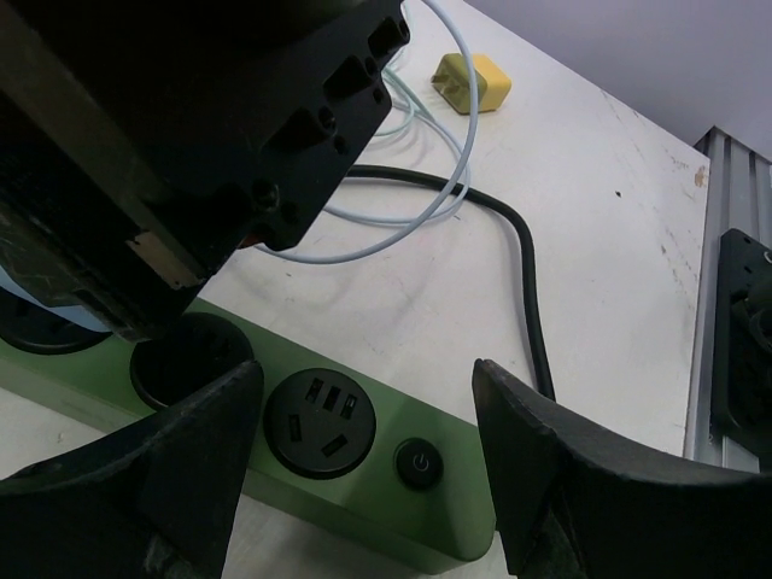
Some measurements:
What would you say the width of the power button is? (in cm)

About 1.6 cm.

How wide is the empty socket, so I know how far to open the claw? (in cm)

About 3.5 cm.

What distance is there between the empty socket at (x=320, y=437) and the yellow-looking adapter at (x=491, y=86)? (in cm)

Around 29.2 cm.

